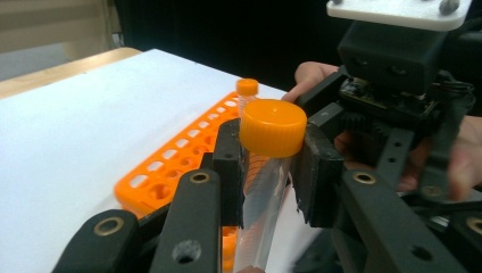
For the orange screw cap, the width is two centimetres.
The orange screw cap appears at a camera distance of eight centimetres.
